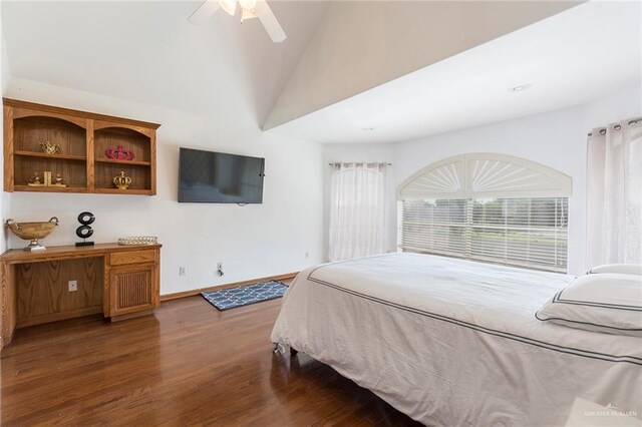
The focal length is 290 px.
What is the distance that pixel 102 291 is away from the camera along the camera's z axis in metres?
3.31

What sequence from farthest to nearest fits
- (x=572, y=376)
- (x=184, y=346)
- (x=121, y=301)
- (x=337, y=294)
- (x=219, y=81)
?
(x=219, y=81)
(x=121, y=301)
(x=184, y=346)
(x=337, y=294)
(x=572, y=376)

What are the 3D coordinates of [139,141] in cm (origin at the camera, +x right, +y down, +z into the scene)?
(-230, -91, 364)

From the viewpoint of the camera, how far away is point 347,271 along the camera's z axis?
2.20 m

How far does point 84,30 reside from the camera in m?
2.77

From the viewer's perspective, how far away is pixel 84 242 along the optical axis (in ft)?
10.5

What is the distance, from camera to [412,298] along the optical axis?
166 cm

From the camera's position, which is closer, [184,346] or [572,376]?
[572,376]

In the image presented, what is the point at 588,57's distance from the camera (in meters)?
2.22

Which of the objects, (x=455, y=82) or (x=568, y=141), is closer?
(x=455, y=82)

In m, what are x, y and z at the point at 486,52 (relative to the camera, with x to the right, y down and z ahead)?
(1.24, -1.21, 2.15)

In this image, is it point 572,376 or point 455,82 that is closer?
point 572,376

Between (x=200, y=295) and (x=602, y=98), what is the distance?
527 centimetres

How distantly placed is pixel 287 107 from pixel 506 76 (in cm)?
262

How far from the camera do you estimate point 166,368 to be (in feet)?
7.17

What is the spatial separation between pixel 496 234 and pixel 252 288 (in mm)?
3592

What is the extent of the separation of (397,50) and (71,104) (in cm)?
352

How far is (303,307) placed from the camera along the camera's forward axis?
2227mm

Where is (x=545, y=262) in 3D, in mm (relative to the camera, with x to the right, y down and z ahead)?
(2807, 609, 3580)

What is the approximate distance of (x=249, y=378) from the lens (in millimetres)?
2072

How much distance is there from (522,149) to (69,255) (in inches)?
206

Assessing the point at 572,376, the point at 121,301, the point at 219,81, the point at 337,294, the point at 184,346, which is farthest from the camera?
the point at 219,81

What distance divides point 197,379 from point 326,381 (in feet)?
3.05
